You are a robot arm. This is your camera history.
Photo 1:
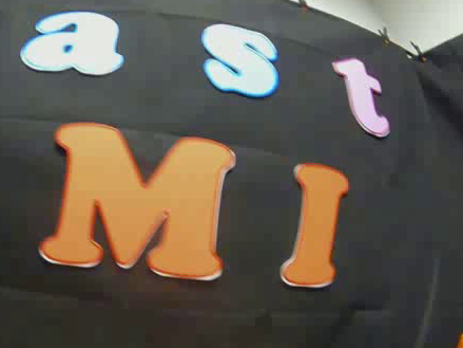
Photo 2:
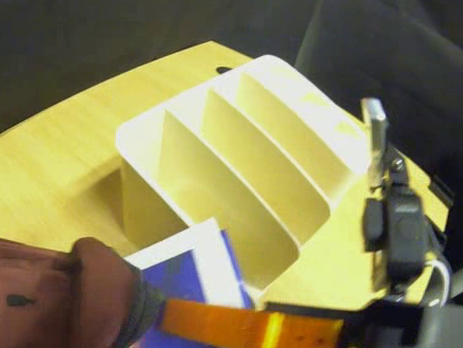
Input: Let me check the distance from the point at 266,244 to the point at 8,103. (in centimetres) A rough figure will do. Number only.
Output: 44
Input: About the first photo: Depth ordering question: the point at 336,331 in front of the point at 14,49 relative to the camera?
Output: nope
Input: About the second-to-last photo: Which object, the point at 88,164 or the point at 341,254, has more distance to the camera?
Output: point at 341,254
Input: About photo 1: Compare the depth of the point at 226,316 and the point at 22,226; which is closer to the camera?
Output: point at 22,226
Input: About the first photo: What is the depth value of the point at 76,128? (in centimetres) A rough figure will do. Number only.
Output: 62
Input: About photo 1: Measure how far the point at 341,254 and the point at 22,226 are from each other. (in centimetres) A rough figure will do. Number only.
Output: 73
